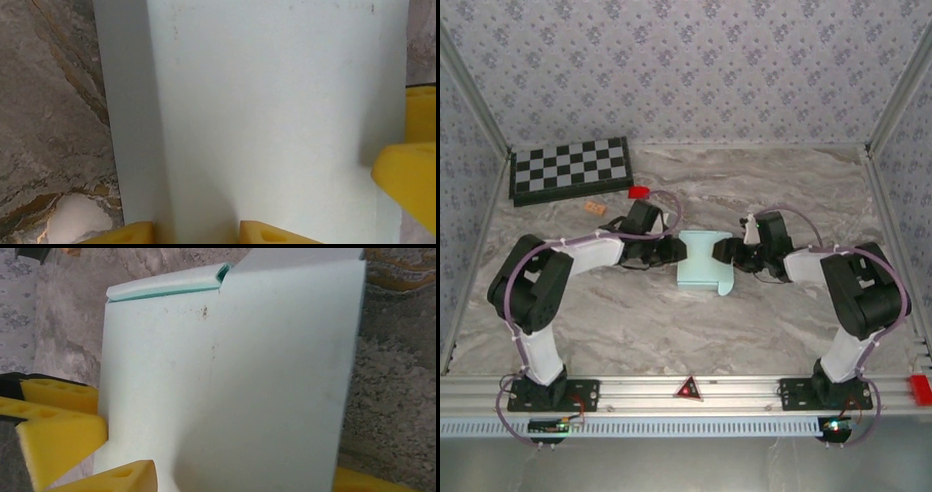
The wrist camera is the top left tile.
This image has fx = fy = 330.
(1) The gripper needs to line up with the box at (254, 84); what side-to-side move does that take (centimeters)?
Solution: 1.6 right
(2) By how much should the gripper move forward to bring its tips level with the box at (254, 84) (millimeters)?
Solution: 18
